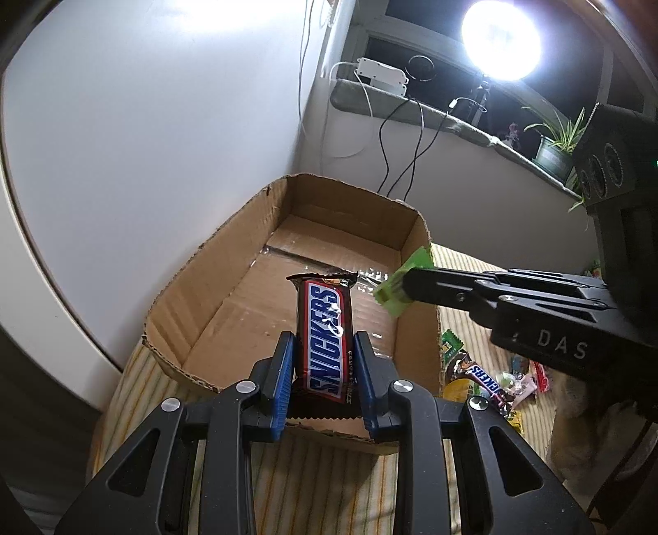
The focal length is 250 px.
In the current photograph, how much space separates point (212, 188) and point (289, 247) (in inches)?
4.35

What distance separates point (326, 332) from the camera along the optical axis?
11.2 centimetres

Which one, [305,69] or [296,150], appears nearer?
[305,69]

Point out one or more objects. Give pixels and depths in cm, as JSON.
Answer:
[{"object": "open cardboard box", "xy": [214, 255], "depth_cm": 17.9}, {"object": "green packet", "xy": [392, 292], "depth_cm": 14.3}]

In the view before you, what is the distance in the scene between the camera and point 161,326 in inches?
5.03

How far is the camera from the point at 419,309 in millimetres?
196

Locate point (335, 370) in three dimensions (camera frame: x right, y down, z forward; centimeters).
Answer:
(0.5, 4.2, 10.3)

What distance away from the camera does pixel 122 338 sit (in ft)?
0.484

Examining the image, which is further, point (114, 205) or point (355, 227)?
point (355, 227)

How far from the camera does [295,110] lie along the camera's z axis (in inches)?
17.47

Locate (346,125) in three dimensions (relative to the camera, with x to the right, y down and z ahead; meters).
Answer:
(0.052, -0.359, 0.540)

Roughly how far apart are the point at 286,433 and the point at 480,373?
174 millimetres

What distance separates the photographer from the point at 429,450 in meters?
0.049

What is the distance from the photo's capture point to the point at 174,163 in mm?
168

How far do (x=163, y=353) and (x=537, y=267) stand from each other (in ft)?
3.329

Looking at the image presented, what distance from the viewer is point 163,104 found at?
122 millimetres

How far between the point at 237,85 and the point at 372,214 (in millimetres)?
222

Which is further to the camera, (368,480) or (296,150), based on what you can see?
(296,150)
